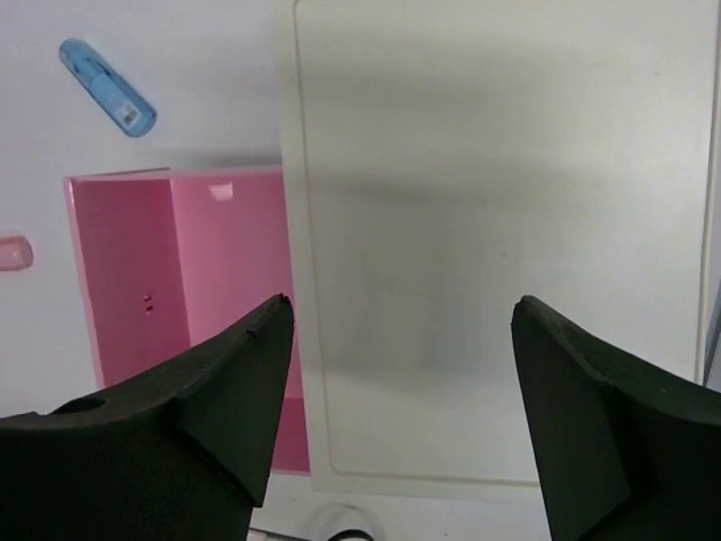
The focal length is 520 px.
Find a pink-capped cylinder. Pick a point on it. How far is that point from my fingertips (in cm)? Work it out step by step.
Where the fingertips would meet: pixel (401, 306), depth ≈ 14.9 cm
Pink-capped cylinder: pixel (7, 253), depth ≈ 41.5 cm
Forward = object depth − fingertip depth = 41.5 − 14.9 = 26.6 cm
Right of the fingertips ≈ -32.3 cm
Down from the fingertips ≈ -0.3 cm
Straight-line distance = √(forward² + right² + down²) = √(26.6² + (-32.3)² + (-0.3)²) = 41.8 cm
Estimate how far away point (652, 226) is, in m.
0.20
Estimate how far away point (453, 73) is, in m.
0.20
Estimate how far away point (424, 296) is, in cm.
22.3
